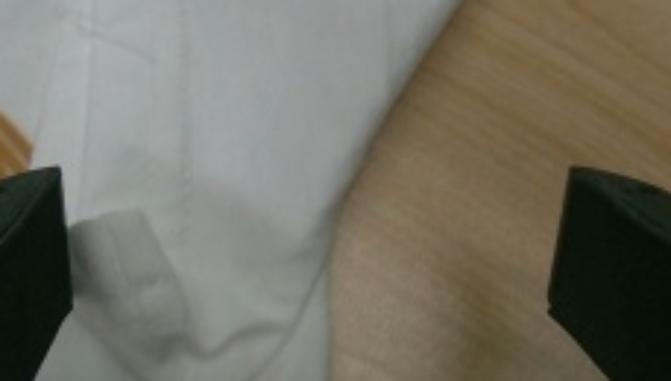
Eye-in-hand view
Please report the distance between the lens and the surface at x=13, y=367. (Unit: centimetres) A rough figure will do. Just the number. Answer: 7
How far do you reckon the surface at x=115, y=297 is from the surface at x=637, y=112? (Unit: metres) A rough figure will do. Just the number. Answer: 0.11
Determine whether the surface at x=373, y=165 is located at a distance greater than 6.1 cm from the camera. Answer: yes
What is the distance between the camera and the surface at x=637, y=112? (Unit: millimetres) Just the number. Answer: 142
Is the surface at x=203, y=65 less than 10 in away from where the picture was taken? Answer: yes
